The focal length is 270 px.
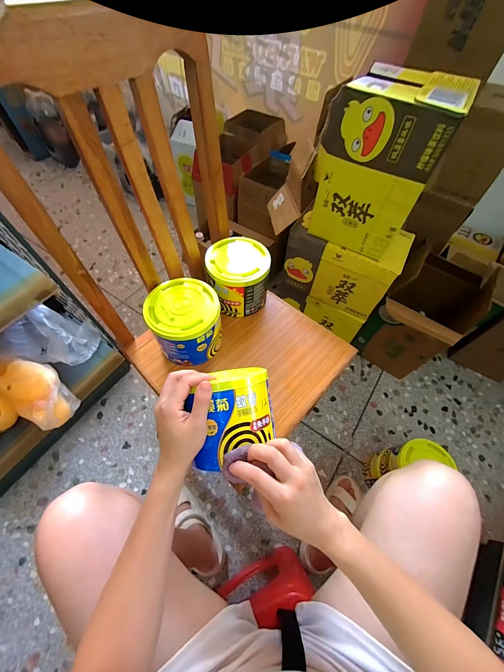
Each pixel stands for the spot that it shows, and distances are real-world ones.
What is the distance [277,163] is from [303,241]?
503 mm

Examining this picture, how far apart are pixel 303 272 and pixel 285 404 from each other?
47.2 cm

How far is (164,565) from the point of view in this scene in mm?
318

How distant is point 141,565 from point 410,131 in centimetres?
77.0

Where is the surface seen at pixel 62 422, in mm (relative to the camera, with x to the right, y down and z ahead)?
(-497, 226, 702)

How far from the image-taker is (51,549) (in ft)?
1.180

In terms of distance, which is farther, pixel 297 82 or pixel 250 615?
pixel 297 82

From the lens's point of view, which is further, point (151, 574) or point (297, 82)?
point (297, 82)

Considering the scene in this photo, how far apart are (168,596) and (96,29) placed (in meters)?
0.731

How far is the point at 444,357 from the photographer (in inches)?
42.34

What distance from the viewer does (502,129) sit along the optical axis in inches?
27.79

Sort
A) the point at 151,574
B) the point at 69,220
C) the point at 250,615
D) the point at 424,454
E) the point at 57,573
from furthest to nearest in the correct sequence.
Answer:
the point at 69,220, the point at 424,454, the point at 250,615, the point at 57,573, the point at 151,574

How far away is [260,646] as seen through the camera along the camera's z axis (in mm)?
402

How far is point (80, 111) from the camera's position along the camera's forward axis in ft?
1.021

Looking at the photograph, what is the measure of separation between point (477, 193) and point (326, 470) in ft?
3.119

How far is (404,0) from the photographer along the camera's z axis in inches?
29.85

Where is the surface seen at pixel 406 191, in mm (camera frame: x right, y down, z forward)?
(316, -297, 549)

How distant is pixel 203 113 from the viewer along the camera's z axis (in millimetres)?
420

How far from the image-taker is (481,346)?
3.144 ft

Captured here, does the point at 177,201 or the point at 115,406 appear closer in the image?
the point at 177,201

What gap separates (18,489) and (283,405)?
0.852 m

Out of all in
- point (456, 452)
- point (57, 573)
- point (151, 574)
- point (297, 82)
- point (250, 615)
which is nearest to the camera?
point (151, 574)

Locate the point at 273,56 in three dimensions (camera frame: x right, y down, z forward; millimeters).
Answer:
(82, -1070, 1025)
